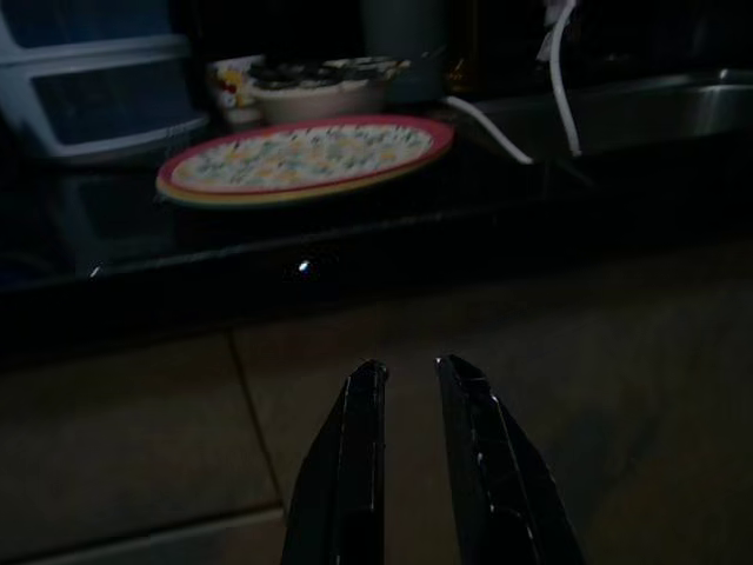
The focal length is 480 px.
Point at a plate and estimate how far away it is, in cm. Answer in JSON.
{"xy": [300, 154], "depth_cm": 37.4}
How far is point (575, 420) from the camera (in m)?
0.40
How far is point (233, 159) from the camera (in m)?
0.38
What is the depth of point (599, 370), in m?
0.37
